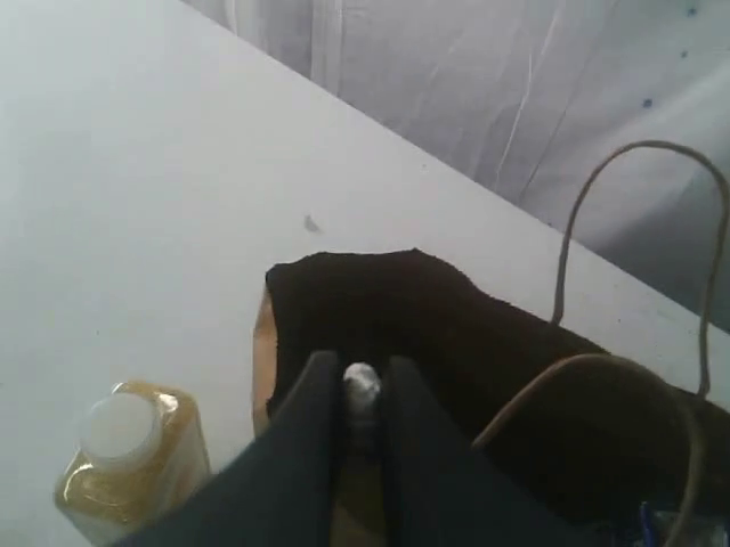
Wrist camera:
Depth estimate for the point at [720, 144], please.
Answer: 60.6 cm.
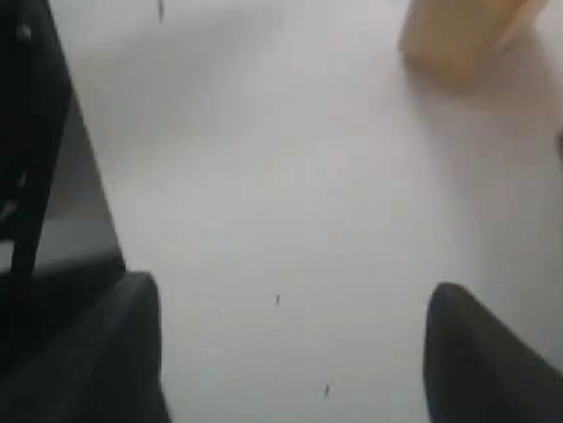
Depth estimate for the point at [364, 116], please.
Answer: 39.8 cm.
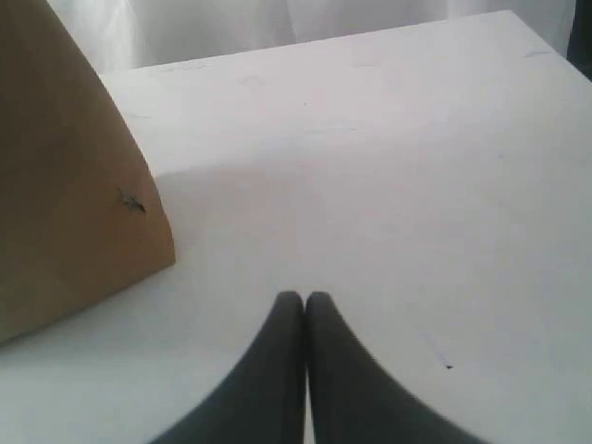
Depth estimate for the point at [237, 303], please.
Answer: 32.5 cm.
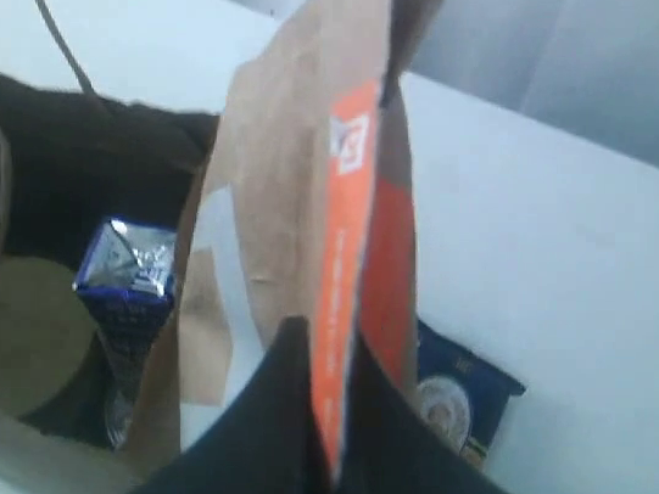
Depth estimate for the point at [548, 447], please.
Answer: 48.0 cm.
